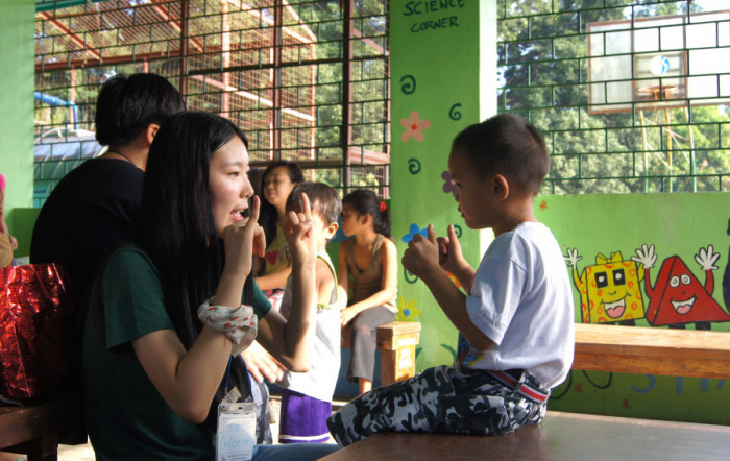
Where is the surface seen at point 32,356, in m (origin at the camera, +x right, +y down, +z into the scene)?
(-0.73, 0.28, 1.51)

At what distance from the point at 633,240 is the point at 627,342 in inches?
38.4

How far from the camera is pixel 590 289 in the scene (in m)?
4.46

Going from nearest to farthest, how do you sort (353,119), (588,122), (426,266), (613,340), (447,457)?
(447,457)
(426,266)
(613,340)
(353,119)
(588,122)

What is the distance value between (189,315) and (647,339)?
306 centimetres

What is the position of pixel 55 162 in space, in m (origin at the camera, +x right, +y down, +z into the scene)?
(-3.13, -0.69, 6.93)

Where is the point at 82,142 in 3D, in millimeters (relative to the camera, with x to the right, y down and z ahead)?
(-2861, -894, 6949)

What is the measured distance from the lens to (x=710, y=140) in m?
5.08

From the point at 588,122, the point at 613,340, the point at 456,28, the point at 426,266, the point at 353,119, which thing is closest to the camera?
the point at 426,266

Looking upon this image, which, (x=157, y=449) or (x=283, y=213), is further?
(x=283, y=213)

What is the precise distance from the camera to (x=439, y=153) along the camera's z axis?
4.74 meters

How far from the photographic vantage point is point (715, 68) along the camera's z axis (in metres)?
4.46

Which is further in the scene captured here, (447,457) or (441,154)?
(441,154)

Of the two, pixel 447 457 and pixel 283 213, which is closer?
pixel 447 457

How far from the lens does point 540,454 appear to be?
4.43 feet

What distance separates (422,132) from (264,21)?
510 cm

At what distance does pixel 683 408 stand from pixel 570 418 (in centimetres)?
296

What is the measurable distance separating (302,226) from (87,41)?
9.70 m

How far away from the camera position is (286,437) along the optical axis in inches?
111

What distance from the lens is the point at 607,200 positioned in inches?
177

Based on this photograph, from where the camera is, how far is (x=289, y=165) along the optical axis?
470 centimetres

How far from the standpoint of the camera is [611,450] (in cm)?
141

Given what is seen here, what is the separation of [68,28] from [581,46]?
18.9 feet
